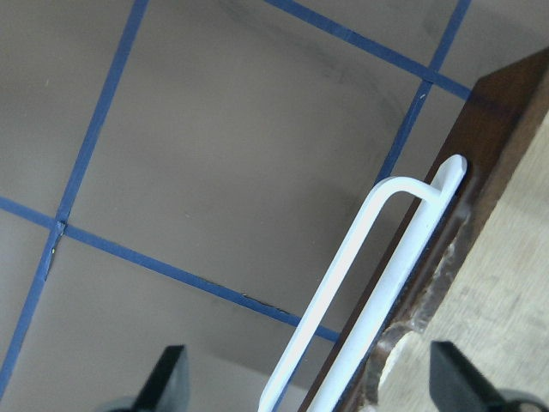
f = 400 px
Operator: What's the lateral misalignment of the white handle at (437, 193) relative to the jaws? Reply in plain English.
Robot: Centering the tool tip on the white handle at (437, 193) calls for a sideways translation of 70 millimeters to the right.
Operator: Forward gap along the approach axis between gripper tips and the white handle at (437, 193)? Reply in plain English.
Robot: The fingertips would draw even with the white handle at (437, 193) after a forward move of 47 millimeters.
Operator: From the hand camera, give the white handle at (437, 193)'s vertical offset from the gripper centerline. Reply in plain English.
Robot: According to the wrist camera, the white handle at (437, 193) sits relative to the claw's center line at 61 millimeters up.
